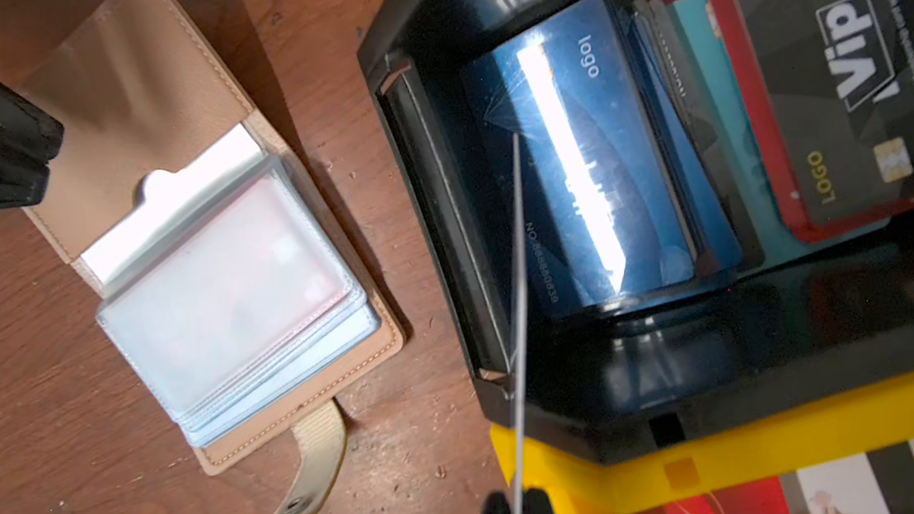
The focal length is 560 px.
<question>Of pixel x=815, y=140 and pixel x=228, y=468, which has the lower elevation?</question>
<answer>pixel x=228, y=468</answer>
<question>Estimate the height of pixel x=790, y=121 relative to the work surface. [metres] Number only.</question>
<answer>0.024</answer>
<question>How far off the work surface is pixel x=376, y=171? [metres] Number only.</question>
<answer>0.000</answer>
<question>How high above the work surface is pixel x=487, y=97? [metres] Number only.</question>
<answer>0.019</answer>
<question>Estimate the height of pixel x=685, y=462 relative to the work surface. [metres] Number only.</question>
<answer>0.081</answer>
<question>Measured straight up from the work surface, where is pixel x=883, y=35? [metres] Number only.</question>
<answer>0.024</answer>
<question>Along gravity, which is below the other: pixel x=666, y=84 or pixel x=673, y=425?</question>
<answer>pixel x=666, y=84</answer>
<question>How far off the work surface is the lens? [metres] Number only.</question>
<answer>0.203</answer>
